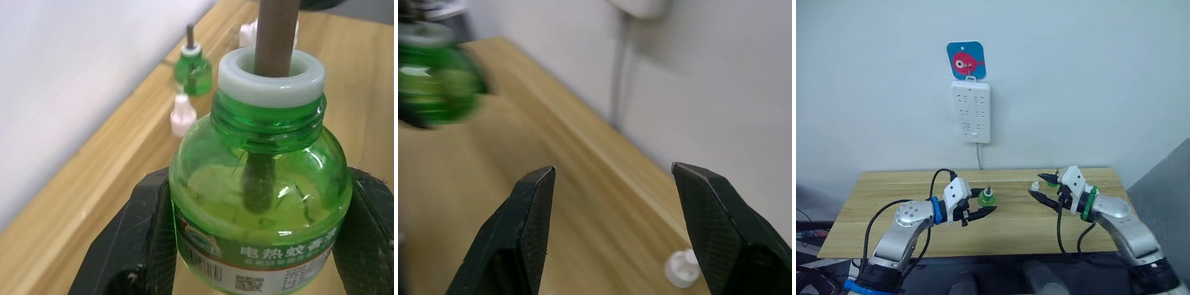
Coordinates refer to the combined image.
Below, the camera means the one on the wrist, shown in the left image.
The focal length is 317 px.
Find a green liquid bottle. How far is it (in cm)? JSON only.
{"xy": [258, 212], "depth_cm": 6.6}
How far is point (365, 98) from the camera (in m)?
0.369
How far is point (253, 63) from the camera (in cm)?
6.9
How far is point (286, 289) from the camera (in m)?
0.076
